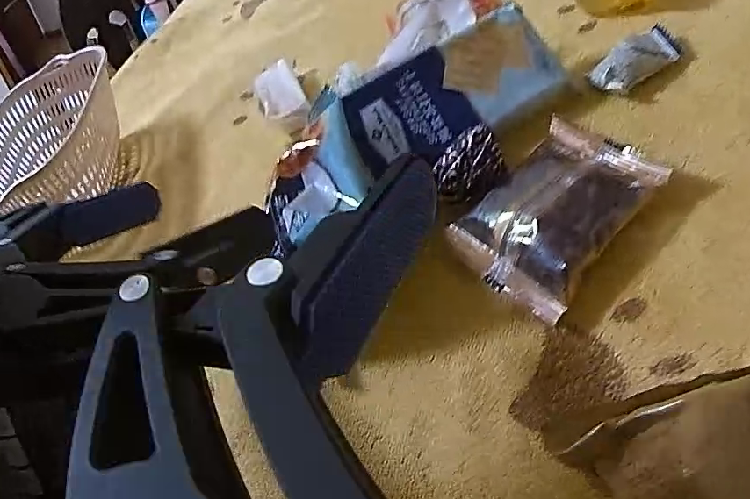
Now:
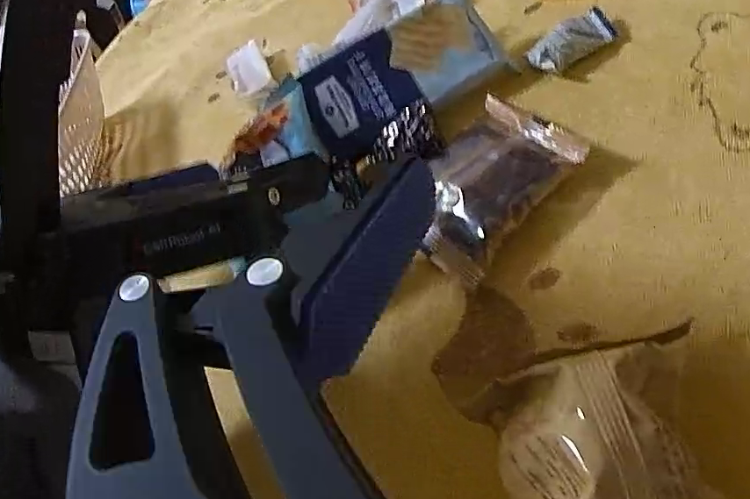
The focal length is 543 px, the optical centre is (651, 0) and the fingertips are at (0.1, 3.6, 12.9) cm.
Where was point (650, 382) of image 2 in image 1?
out of view
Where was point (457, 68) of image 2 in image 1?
[516, 89]
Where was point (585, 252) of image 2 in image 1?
[672, 279]
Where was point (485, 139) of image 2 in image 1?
[554, 164]
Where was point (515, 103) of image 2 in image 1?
[582, 125]
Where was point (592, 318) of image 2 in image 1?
[686, 349]
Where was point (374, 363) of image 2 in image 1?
[445, 406]
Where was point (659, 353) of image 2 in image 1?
out of view
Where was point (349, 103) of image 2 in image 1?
[398, 127]
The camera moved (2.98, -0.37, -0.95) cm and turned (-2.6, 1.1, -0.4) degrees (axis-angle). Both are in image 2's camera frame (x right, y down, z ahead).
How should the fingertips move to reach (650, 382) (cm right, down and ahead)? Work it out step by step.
Same point in image 1: out of view, so can't triangulate
Depth ≈ 12.2 cm
Right of the camera ≈ 0.0 cm
Down from the camera ≈ 10.6 cm
From the fingertips = (right, down, depth) - fingertips = (0.0, 10.6, 12.2) - (0.1, 3.6, 12.9) = (-0.1, 7.0, -0.7) cm
Between the fingers? no
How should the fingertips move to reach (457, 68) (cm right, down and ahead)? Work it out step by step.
Same point in image 1: (516, 89)
Lens distortion: too large to triangulate
Depth ≈ 26.6 cm
Right of the camera ≈ -10.0 cm
Down from the camera ≈ 3.6 cm
From the fingertips = (right, down, depth) - fingertips = (-10.0, 3.6, 26.6) - (0.1, 3.6, 12.9) = (-10.1, 0.0, 13.7) cm
Between the fingers? no
